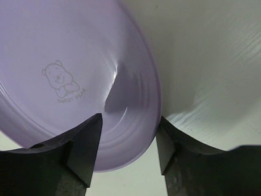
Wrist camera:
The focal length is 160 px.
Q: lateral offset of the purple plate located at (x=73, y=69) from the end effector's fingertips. 4.8 centimetres to the left
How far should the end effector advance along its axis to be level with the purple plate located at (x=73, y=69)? approximately 2.8 centimetres
